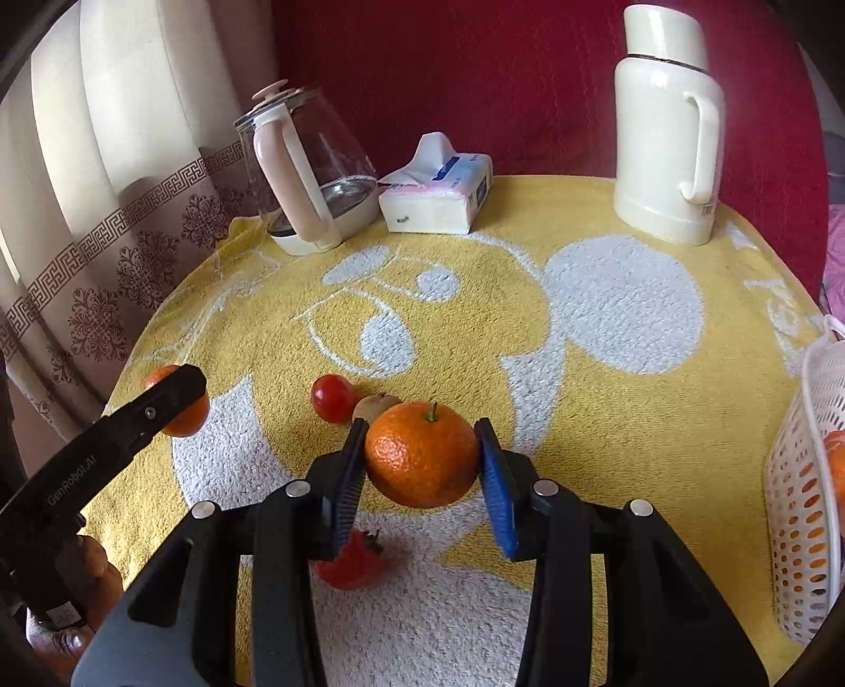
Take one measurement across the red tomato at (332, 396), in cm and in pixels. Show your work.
Actual size ≈ 2.7 cm
Edges: (324, 419), (341, 376)
Size in pixels = √((341 − 324)² + (419 − 376)²) = 46 px
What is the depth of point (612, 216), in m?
0.28
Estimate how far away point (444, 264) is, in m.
0.26
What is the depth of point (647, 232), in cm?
25.0
